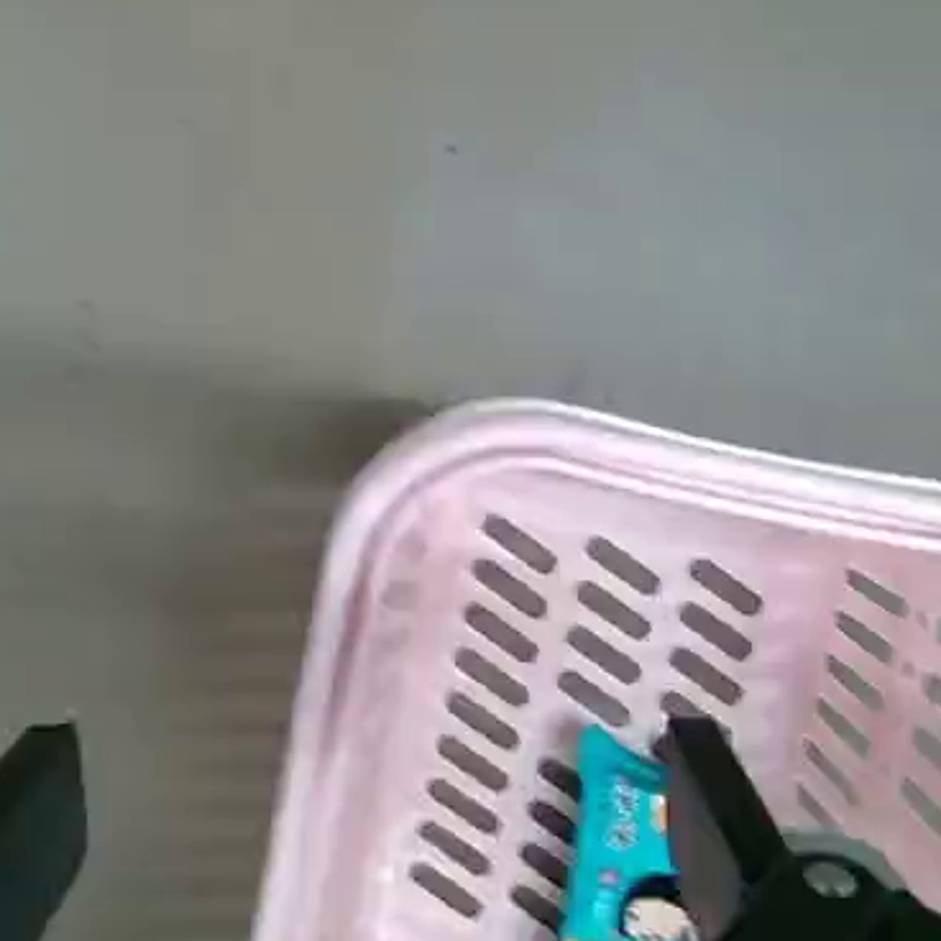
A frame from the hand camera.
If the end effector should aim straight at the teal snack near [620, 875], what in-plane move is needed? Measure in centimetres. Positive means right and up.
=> [7.4, -14.9]
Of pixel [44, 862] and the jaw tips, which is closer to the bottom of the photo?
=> pixel [44, 862]
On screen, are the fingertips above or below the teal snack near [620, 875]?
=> above
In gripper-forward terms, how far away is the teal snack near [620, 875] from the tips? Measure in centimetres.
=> 18.8
